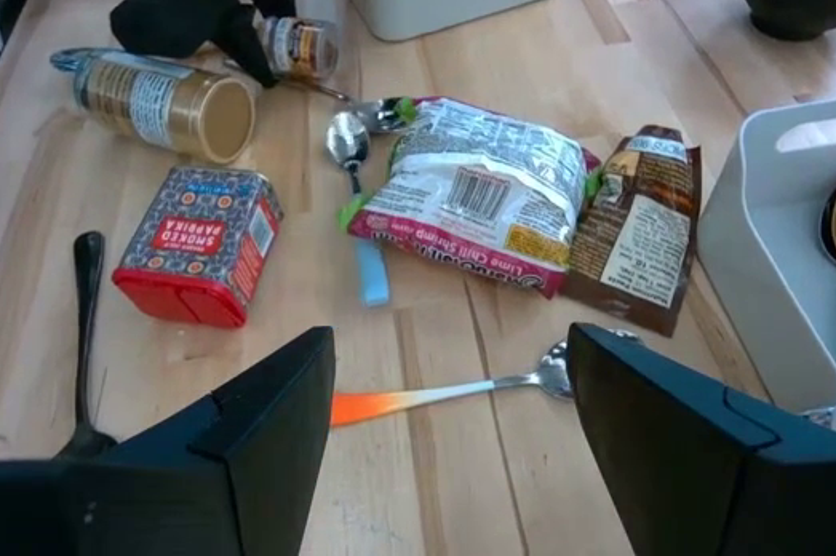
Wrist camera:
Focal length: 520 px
Taking depth into account, the shrimp noodle packet seen at x=472, y=190 and the orange-handled spoon seen at x=448, y=395 are 4.3 inches apart.
Taking depth into account, the red paprika tin seen at x=200, y=245 and the gold-lidded jar seen at x=162, y=99 are 4.7 inches apart.
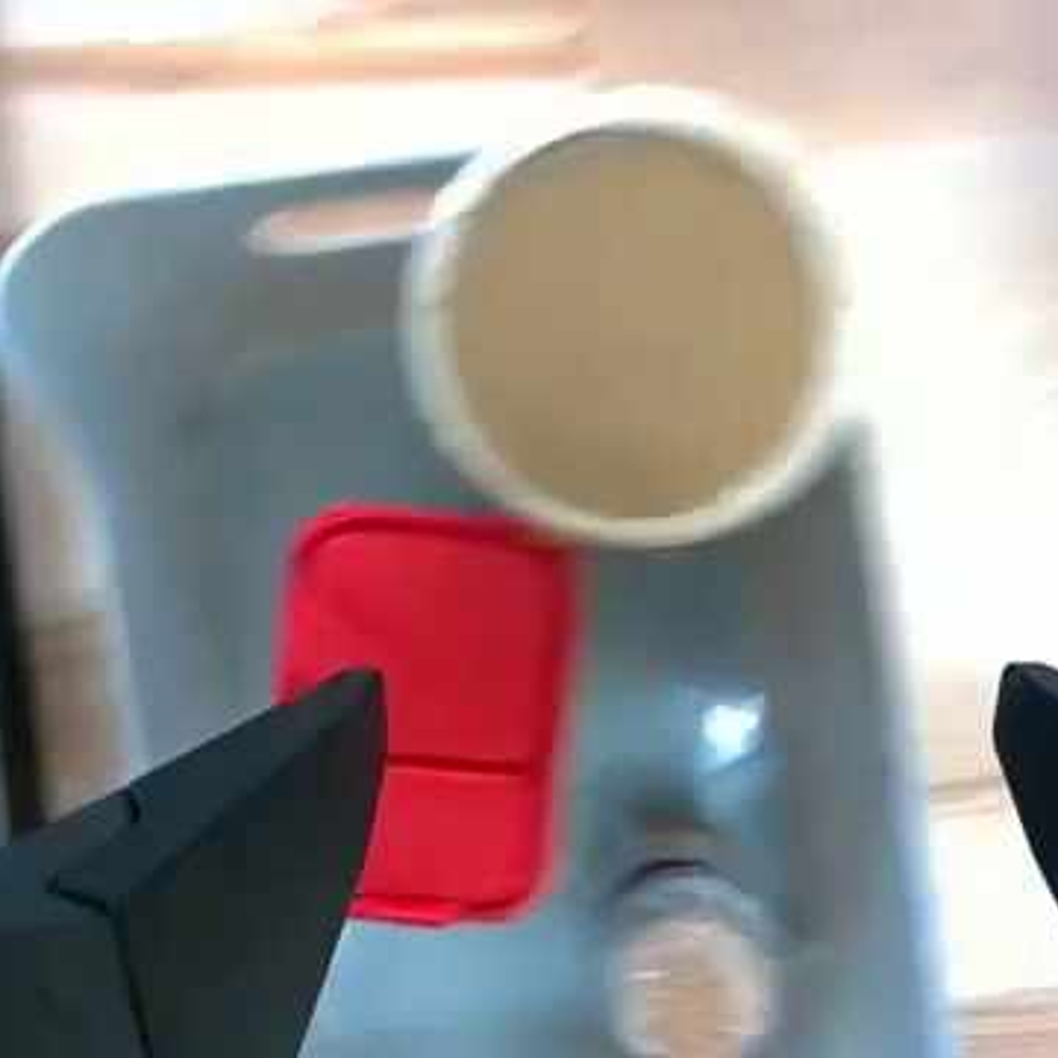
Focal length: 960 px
Taking depth into account, the red packet seen at x=418, y=709 and the bin seen at x=894, y=733 are 3.3 inches apart.
Taking depth into account, the small jar seen at x=671, y=985 and the round beige-topped can seen at x=624, y=318 are 4.9 inches apart.
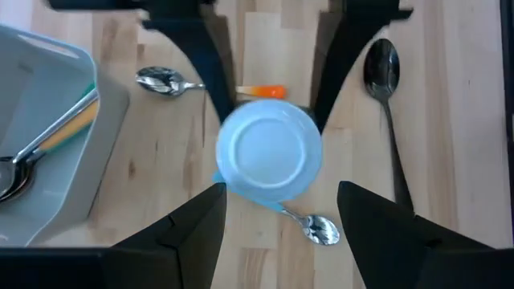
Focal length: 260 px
Taking depth into account, the grey tray seen at x=44, y=120 and the round white lid seen at x=269, y=154 are 12.8 inches apart.
